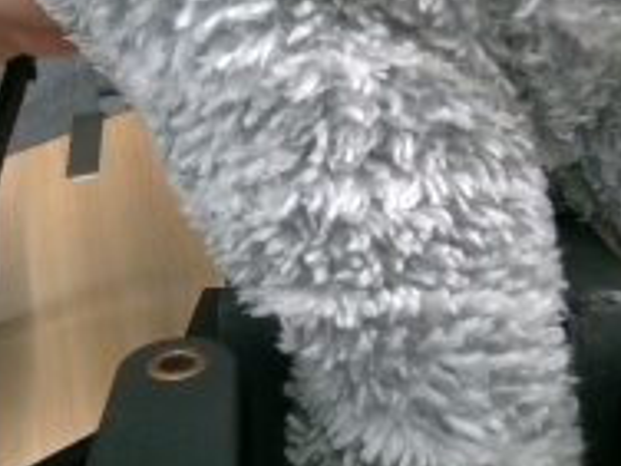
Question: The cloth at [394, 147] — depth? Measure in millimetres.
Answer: ~71 millimetres

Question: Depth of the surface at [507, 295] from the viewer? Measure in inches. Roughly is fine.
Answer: ~3 inches

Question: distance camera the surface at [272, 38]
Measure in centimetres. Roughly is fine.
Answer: ~7 centimetres

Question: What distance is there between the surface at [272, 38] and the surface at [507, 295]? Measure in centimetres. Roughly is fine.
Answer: ~3 centimetres

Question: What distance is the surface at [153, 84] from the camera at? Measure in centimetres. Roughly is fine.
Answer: ~7 centimetres

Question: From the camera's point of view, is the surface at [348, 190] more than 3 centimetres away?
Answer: Yes

